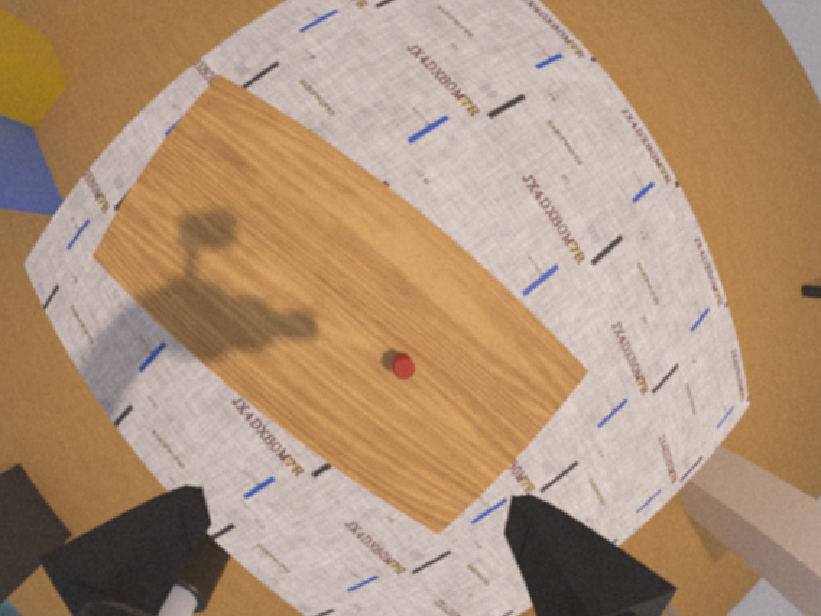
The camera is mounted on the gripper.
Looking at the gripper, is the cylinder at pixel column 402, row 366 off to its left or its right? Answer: right
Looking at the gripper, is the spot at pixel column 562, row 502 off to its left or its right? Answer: right
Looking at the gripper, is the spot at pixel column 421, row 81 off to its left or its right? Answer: right
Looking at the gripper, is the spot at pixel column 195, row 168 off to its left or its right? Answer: left
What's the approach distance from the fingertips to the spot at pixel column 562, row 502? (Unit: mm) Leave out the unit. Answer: 275
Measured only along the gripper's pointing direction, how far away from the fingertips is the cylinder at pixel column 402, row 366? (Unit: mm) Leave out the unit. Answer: 241
